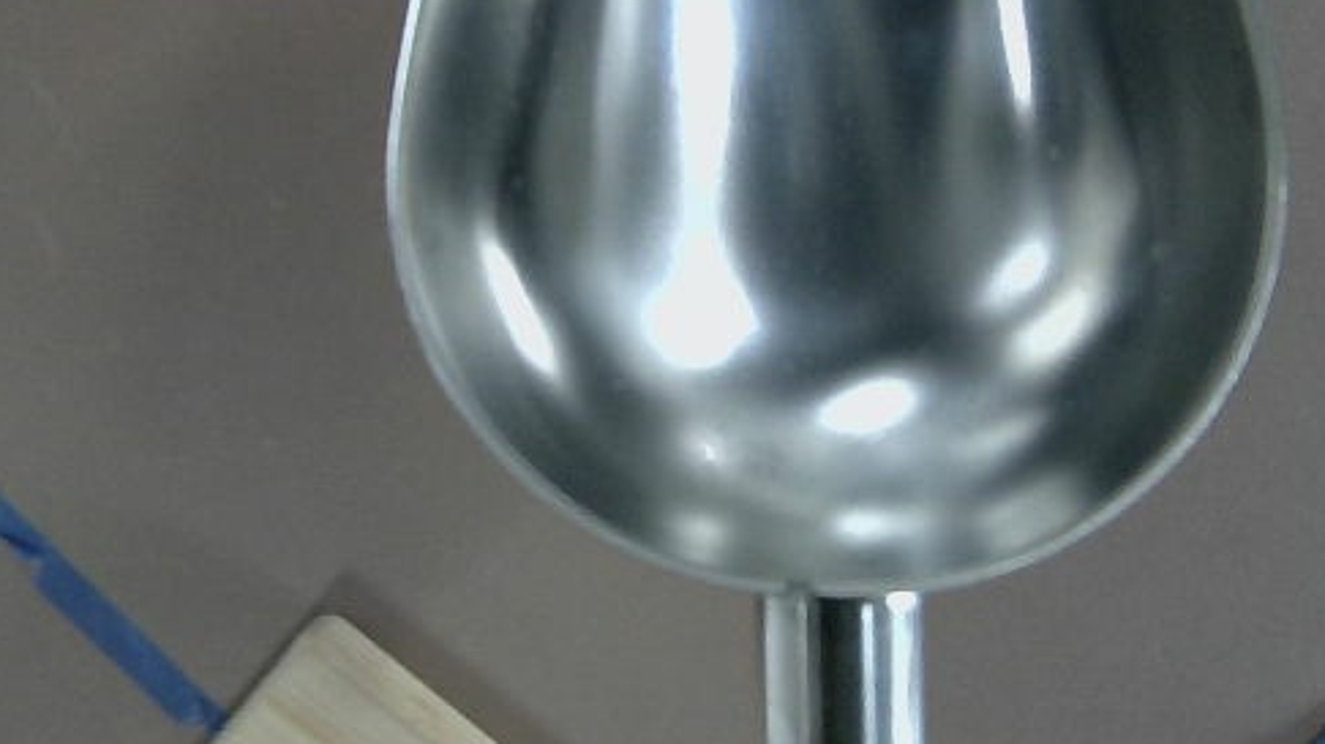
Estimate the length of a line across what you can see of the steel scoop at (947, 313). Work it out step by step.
Real size ≈ 9.8 cm
Endpoints: (410, 313), (1263, 313)
Size in pixels = 1263 - 410 = 853 px
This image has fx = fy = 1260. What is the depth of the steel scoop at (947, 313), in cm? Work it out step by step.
Depth = focal length × real size / size in pixels = 1260 × 9.8 / 853 = 14.5 cm
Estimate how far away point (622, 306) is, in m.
0.137
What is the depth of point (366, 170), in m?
0.299
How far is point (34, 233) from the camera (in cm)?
29.9
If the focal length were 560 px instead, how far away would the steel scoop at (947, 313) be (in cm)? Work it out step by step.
Depth = focal length × real size / size in pixels = 560 × 9.8 / 853 = 6.4 cm
